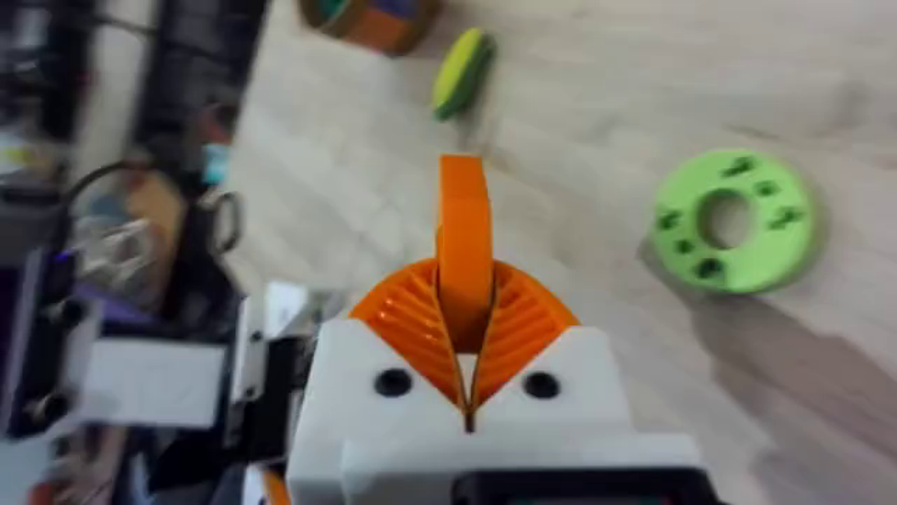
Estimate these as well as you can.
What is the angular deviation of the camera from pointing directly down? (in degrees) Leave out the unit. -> 45
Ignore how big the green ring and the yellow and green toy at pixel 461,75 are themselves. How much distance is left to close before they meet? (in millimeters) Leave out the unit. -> 221
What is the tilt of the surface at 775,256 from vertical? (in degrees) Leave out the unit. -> 90
